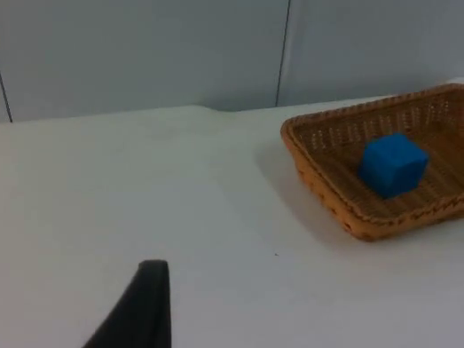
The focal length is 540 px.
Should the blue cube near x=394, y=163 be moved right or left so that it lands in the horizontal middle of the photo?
left

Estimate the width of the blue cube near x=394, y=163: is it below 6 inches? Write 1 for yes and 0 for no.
1

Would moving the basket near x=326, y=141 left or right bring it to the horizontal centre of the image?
left

